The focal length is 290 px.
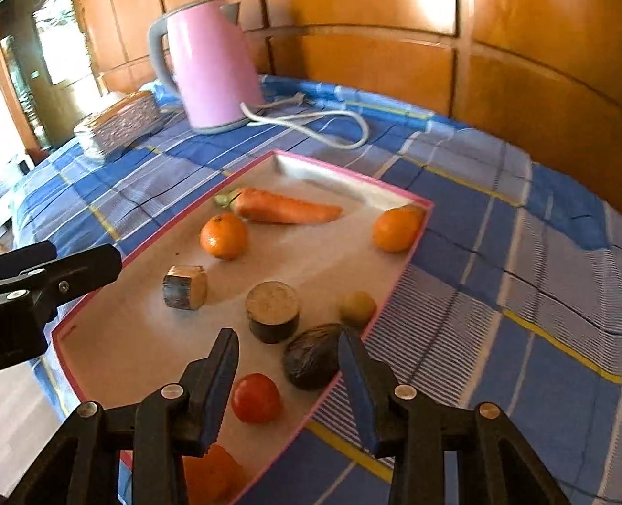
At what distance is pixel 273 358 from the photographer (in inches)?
7.17

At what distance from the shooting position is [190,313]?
20.6 cm

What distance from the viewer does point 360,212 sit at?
279 millimetres

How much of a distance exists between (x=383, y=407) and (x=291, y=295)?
0.121 m

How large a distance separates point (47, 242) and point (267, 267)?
17.3 centimetres

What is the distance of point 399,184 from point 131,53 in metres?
1.090

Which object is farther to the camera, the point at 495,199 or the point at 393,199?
the point at 495,199

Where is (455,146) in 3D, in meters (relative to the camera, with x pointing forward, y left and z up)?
(0.357, -0.203, 0.148)

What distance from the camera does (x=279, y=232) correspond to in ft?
0.865

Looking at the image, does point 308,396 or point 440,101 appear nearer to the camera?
point 308,396

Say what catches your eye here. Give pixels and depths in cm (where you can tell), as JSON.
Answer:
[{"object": "pink kettle", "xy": [218, 67], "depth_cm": 37.9}, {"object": "small yellow-green fruit", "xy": [357, 306], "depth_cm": 18.2}, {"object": "pink-rimmed tray", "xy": [409, 253]}, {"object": "upright wood round", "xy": [271, 311], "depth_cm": 17.8}, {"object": "dark round fruit", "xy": [311, 356], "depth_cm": 15.4}, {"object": "red tomato", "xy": [256, 397], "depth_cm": 14.4}]

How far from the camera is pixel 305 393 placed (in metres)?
0.166

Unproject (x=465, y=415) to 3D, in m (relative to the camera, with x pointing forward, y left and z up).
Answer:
(0.069, -0.047, -0.047)

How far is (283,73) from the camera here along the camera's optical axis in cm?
52.9

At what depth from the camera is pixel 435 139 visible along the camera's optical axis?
1.227 feet

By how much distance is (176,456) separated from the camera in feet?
0.169

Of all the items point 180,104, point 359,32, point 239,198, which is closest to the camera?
point 239,198

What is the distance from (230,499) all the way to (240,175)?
27.9cm
